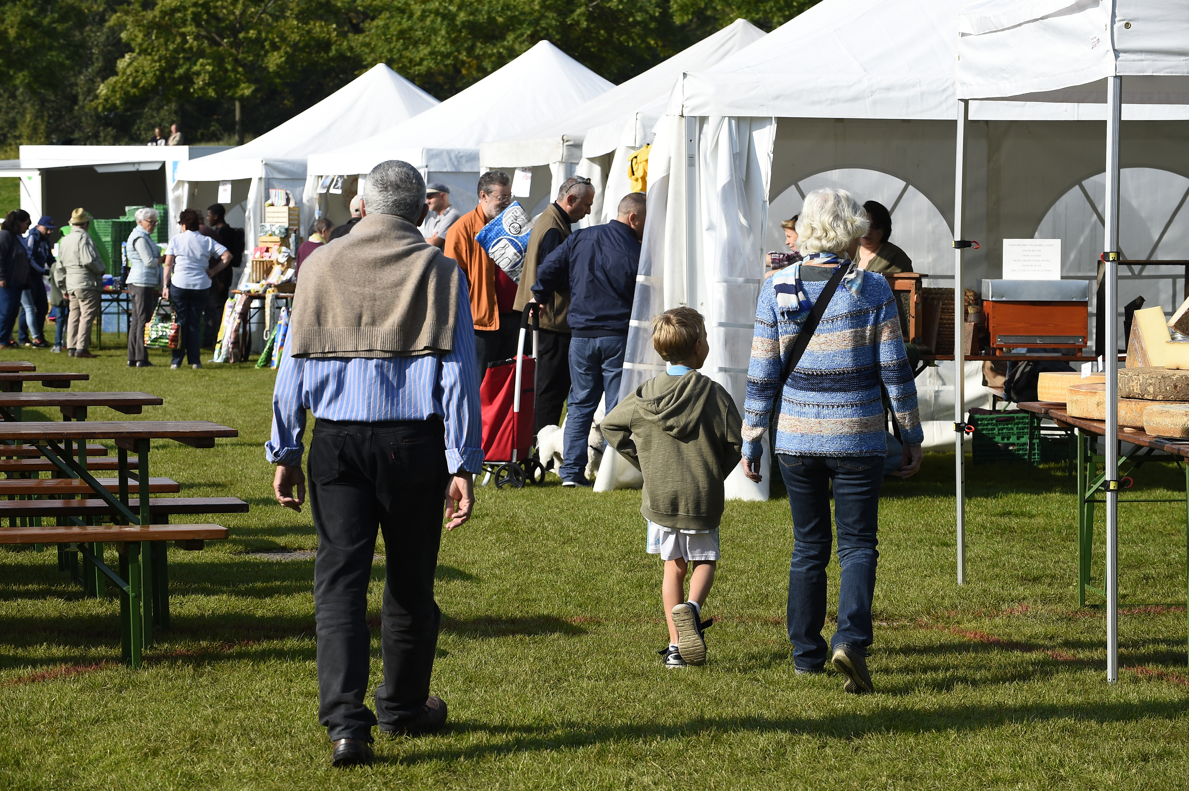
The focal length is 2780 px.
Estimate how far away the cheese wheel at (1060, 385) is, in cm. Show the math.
Edges: (1037, 383), (1104, 383)
Actual size ≈ 29.7 cm
Size in pixels = 1104 - 1037 = 67 px
Distance = focal length * actual size / size in pixels = 2780 * 29.7 / 67 = 1232.3 cm
